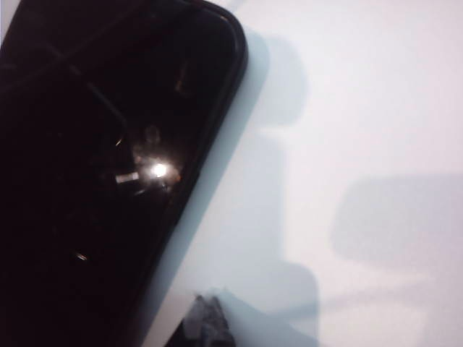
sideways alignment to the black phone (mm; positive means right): -30
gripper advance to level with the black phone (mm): 43
